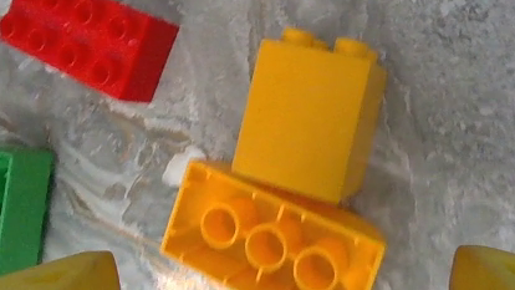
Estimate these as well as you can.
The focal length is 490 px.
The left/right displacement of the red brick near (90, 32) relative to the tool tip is 68 millimetres to the left.
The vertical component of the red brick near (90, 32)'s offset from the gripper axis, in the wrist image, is 17 millimetres up.
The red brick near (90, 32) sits 172 millimetres from the camera.
